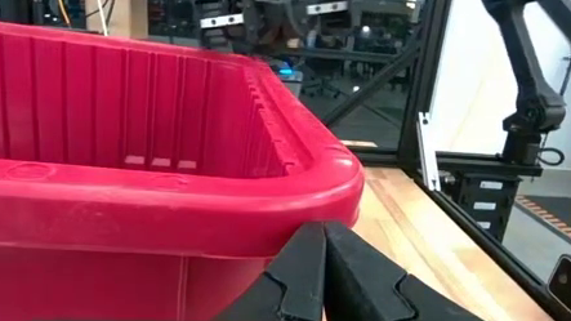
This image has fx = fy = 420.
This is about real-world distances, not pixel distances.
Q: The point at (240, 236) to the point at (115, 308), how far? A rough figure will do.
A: 5 centimeters.
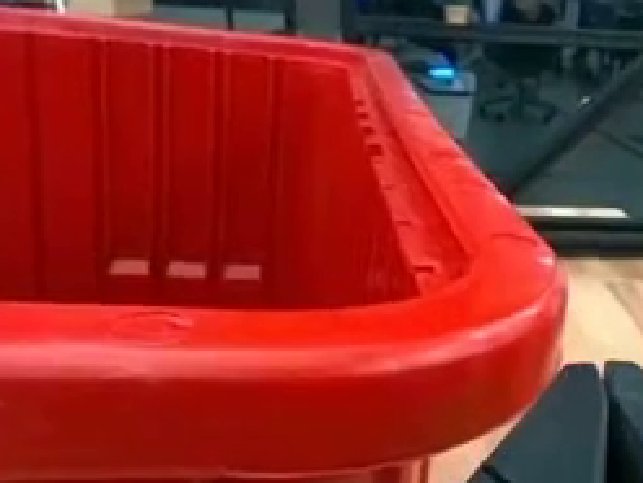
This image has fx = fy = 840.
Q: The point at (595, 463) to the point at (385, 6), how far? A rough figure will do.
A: 386 centimeters.
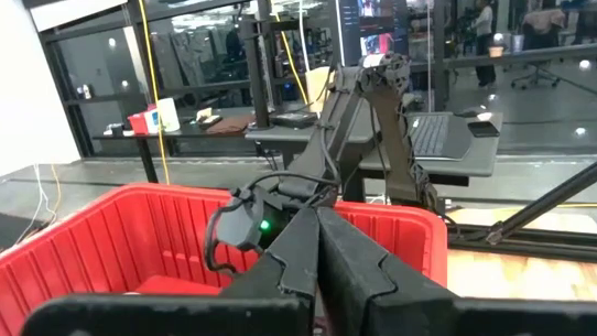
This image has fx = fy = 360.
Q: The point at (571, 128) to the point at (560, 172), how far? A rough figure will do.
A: 64 centimeters.
